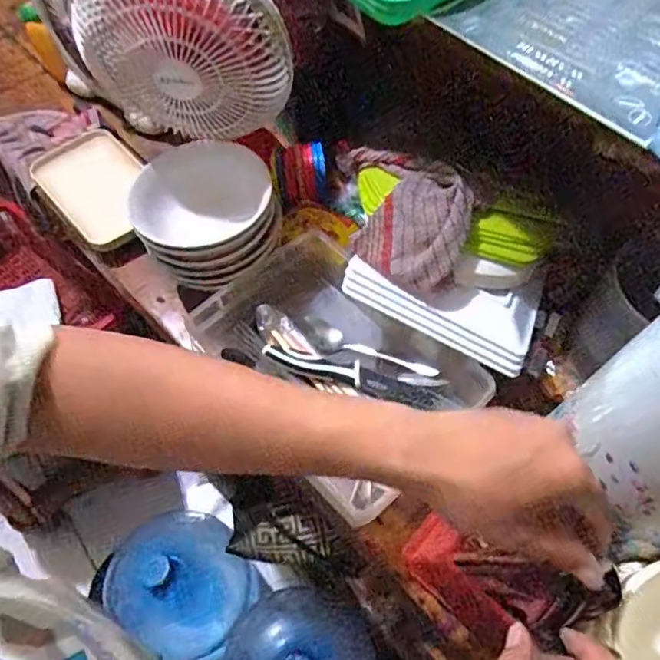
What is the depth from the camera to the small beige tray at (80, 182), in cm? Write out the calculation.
Opposite edges: (58, 146), (129, 238)
Actual size parallel to the image plane ≈ 16.7 cm
Size in the image = √((129 - 58)² + (238 - 146)²) = 116 px
Focal length ≈ 560 px
Distance = focal length · actual size / size in the image = 560 · 16.7 / 116 = 80.6 cm
